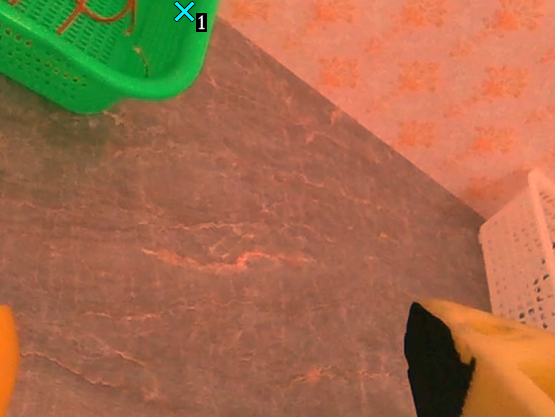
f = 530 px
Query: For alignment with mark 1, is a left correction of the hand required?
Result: yes
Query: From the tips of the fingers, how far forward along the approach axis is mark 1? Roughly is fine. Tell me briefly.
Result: Something like 390 millimeters.
